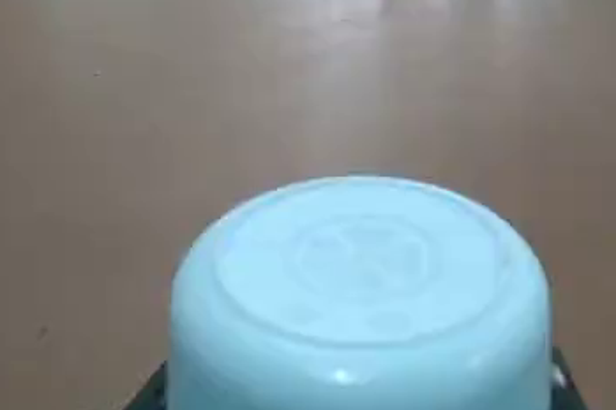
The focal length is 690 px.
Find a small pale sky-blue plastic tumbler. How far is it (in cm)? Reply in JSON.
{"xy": [359, 407], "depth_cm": 8.6}
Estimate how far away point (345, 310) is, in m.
0.096
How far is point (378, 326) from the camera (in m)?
0.094
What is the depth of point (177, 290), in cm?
10.3
